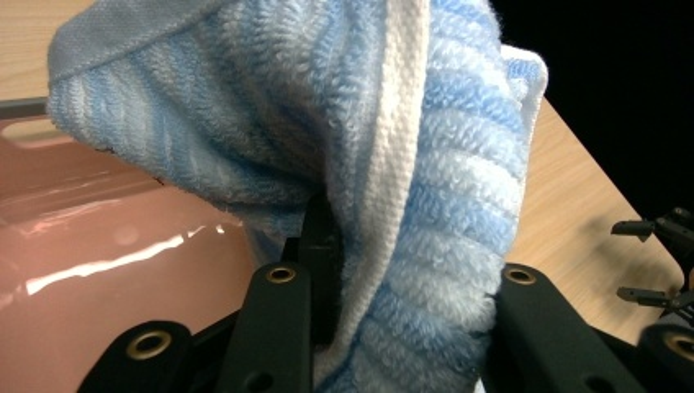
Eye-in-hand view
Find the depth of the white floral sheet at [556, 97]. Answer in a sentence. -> I can't spot any white floral sheet.
Give a pixel on the towel, and its distance along the optical axis in millimeters. -> [410, 164], 68 mm
